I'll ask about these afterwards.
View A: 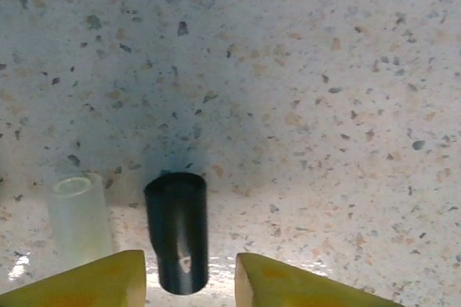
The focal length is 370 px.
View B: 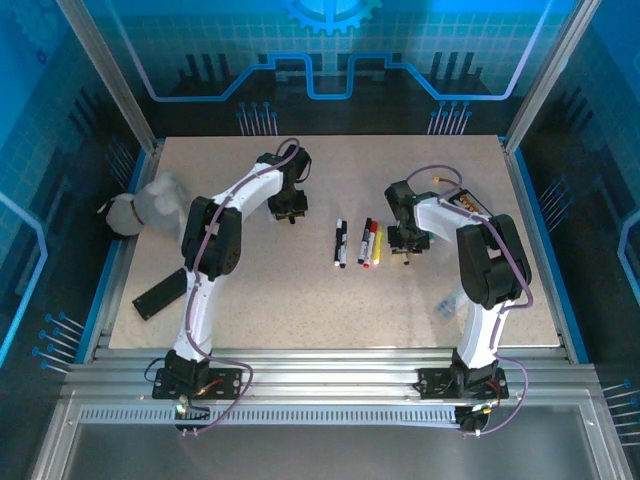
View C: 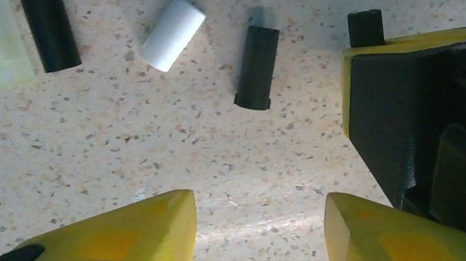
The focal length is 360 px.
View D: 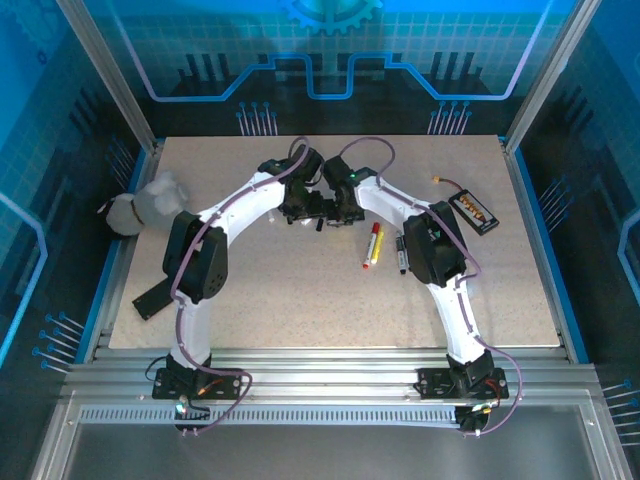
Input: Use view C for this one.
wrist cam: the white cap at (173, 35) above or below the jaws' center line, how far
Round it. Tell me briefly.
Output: Around 2 cm up, I think.
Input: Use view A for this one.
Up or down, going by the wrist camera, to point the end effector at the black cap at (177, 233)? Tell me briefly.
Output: The answer is up.
